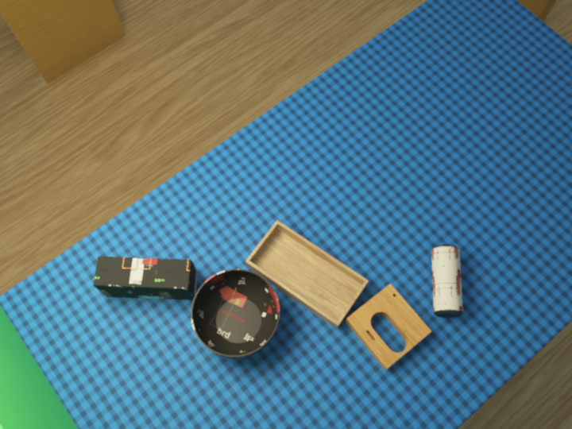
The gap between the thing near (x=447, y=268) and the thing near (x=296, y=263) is 12.5cm.
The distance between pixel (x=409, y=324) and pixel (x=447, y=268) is 13.0cm.
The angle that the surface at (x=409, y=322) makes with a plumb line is 90 deg.
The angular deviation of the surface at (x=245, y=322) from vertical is 90 deg.
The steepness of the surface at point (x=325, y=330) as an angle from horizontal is 0 deg.
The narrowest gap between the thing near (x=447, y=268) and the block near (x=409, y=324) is 2.8cm.
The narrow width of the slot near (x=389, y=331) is 4.0cm.
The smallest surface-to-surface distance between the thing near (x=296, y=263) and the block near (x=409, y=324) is 0.5cm.
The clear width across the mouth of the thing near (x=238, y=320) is 15.6cm.
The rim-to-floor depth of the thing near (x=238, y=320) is 7.6cm.
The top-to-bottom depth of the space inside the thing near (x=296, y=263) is 3.1cm.
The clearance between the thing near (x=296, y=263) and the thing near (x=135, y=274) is 9.7cm.
